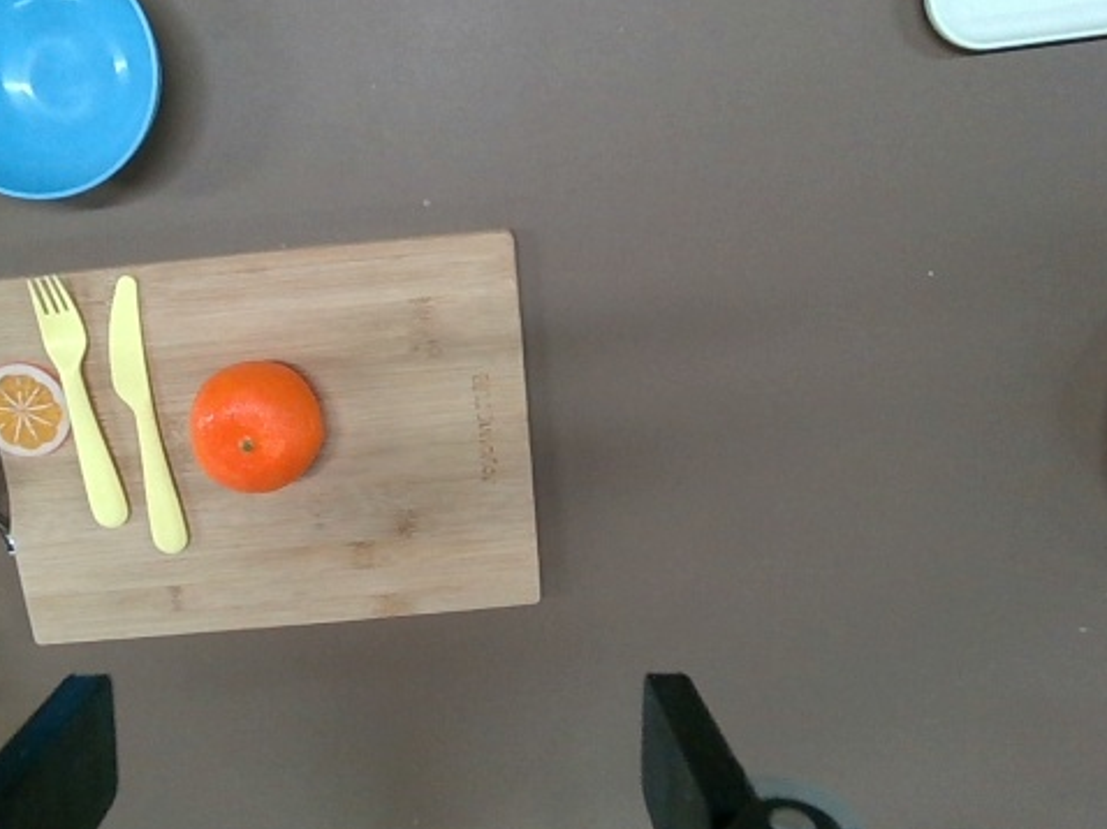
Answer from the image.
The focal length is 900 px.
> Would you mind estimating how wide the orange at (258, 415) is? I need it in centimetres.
~7.3 centimetres
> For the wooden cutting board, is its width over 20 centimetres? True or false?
True
